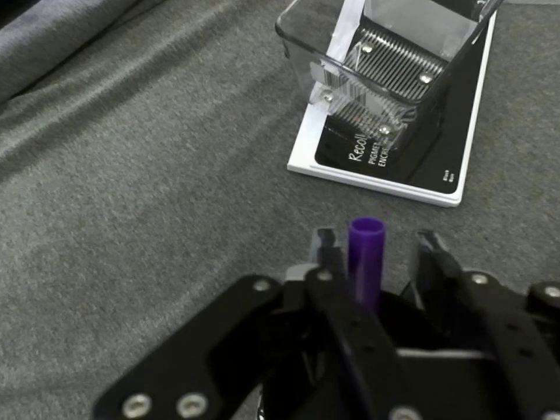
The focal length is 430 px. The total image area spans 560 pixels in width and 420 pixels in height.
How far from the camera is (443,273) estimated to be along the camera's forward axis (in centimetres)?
13.3

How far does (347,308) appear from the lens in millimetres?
102

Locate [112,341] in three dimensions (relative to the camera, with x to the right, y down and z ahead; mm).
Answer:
(-113, 89, 295)

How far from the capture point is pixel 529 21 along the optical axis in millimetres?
344

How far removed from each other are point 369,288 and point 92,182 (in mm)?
260

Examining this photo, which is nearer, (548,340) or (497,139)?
(548,340)

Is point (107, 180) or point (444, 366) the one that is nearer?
point (444, 366)

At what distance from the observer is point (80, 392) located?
0.286 meters

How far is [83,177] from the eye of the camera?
0.345m

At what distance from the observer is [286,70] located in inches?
14.02

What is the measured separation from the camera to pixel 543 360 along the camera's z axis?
0.271ft

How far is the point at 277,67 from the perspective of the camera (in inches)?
14.10

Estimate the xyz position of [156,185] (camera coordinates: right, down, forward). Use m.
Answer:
(-0.095, -0.019, 0.333)

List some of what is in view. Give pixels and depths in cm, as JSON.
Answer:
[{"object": "purple marker", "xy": [366, 256], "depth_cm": 15.7}]

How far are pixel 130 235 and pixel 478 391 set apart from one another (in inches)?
11.08

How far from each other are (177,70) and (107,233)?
148mm

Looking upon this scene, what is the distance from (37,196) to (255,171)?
0.172 meters

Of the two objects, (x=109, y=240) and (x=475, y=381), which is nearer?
(x=475, y=381)
